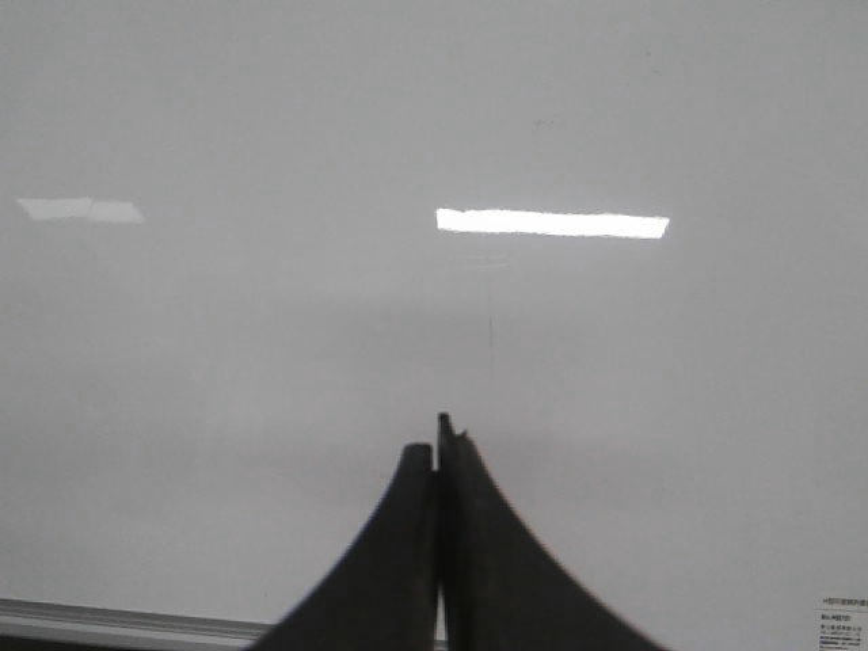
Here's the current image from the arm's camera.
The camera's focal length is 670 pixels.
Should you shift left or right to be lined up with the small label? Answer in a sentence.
Relative to my fingers, the small label is on my right.
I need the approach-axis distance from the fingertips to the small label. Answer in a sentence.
Only counting the approach direction, the small label is forward of the fingertip plane by 14 cm.
